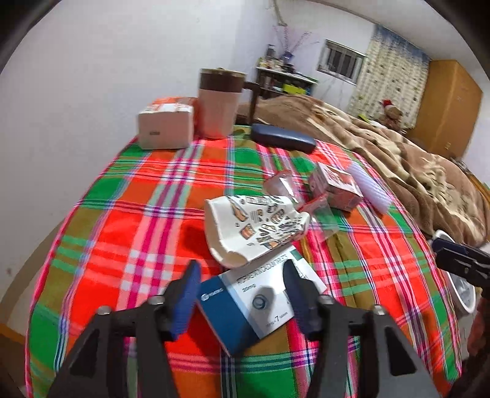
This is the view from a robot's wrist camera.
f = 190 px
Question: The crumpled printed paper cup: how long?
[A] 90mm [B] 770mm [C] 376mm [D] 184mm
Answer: [A]

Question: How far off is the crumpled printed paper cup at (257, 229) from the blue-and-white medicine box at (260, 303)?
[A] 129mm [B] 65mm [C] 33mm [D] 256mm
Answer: [B]

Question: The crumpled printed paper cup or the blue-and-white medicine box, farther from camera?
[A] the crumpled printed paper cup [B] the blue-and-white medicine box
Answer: [A]

